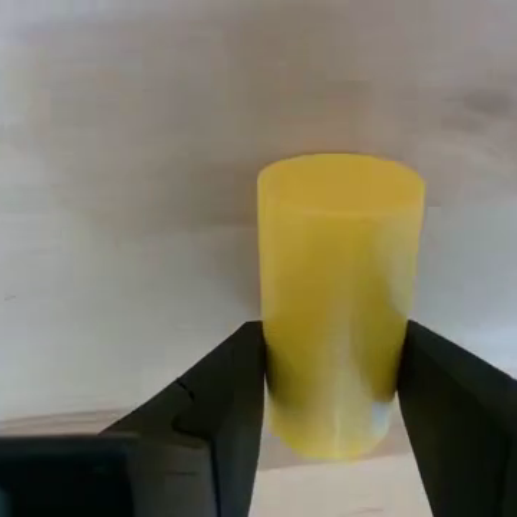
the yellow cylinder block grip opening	28 millimeters.
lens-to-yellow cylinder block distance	78 millimeters.
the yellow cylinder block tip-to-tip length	62 millimeters.
